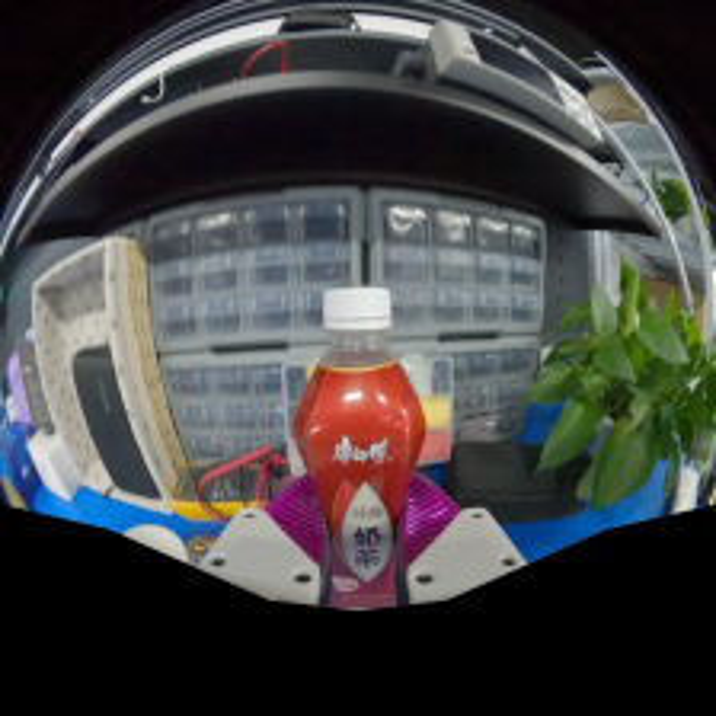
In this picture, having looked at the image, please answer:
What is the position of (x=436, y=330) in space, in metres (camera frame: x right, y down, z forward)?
(0.098, -0.033, 0.347)

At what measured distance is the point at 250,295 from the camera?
0.303 m

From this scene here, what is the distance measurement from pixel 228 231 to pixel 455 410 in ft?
1.268

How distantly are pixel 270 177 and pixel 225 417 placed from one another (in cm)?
36.4

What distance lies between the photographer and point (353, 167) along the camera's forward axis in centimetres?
34.5

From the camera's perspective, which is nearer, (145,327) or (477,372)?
(145,327)

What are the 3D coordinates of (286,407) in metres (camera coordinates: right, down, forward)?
(-0.081, 0.056, 0.295)

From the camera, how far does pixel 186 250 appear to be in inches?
10.71

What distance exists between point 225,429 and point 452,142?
0.473 meters

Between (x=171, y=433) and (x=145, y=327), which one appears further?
(x=171, y=433)

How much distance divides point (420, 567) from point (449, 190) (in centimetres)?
53.4

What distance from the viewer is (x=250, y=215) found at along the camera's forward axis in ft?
0.902

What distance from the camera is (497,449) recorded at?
0.309 meters

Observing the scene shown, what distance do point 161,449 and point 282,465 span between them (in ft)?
0.536

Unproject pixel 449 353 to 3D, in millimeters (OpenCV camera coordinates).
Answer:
(119, -4, 359)

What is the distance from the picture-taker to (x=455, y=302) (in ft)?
1.116

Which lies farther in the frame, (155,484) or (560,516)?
(155,484)

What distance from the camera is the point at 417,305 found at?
1.097 feet

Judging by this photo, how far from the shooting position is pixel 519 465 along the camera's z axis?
0.275 metres

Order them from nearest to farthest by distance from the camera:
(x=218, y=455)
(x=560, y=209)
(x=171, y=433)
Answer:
(x=171, y=433)
(x=218, y=455)
(x=560, y=209)

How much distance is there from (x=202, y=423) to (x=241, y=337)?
0.143 metres

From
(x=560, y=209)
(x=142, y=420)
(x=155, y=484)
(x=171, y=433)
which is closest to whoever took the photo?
(x=142, y=420)

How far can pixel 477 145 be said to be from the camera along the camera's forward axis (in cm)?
23.5
